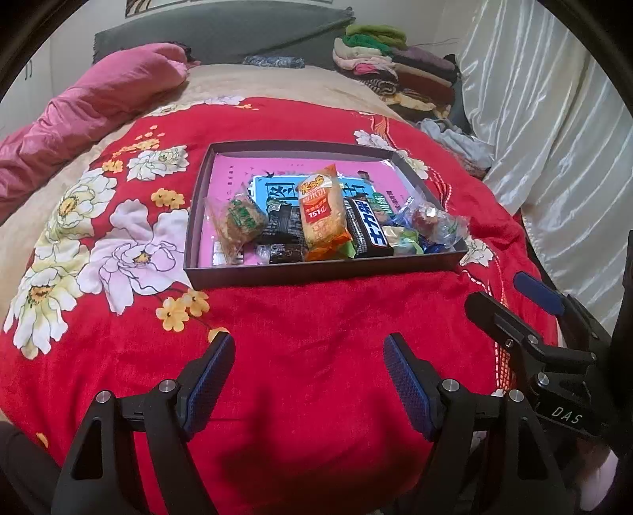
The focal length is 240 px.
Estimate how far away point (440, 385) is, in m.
0.072
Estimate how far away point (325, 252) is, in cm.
19.8
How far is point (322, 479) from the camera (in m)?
0.127
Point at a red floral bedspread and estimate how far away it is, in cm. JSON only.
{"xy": [308, 430], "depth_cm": 14.9}
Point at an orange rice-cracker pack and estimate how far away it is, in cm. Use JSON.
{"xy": [324, 218], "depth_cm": 20.0}
